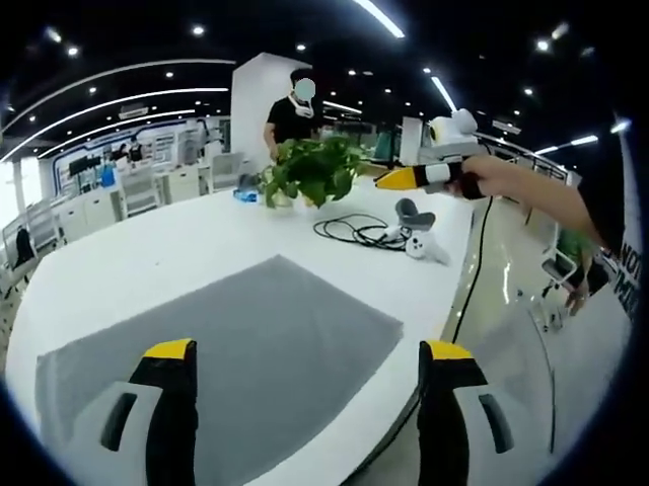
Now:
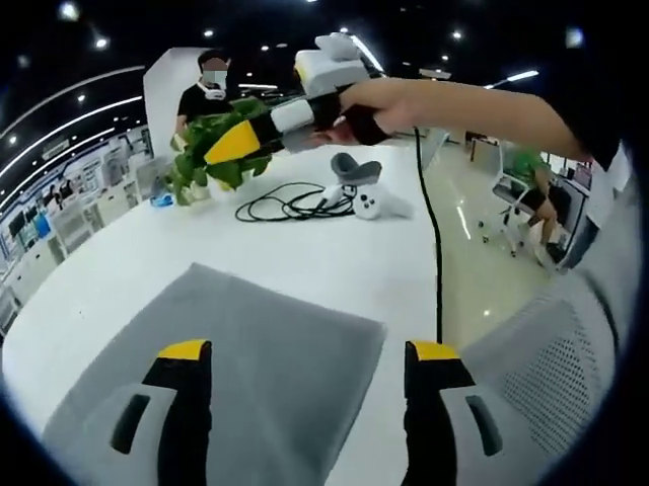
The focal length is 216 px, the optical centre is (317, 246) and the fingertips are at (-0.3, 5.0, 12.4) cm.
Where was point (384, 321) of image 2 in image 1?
[404, 322]
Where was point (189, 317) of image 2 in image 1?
[271, 291]
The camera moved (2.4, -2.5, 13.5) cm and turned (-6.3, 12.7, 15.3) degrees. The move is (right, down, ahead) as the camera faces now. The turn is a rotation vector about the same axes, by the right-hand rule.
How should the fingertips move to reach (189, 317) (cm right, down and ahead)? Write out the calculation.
Match in image 1: (271, 291)
Lens distortion: too large to triangulate
Estimated depth ≈ 25.1 cm
Right of the camera ≈ -18.0 cm
Down from the camera ≈ 10.0 cm
Offset = (right, down, depth) - fingertips = (-18.0, 10.0, 25.1) - (-0.3, 5.0, 12.4) = (-17.7, 5.0, 12.7) cm
Between the fingers? no
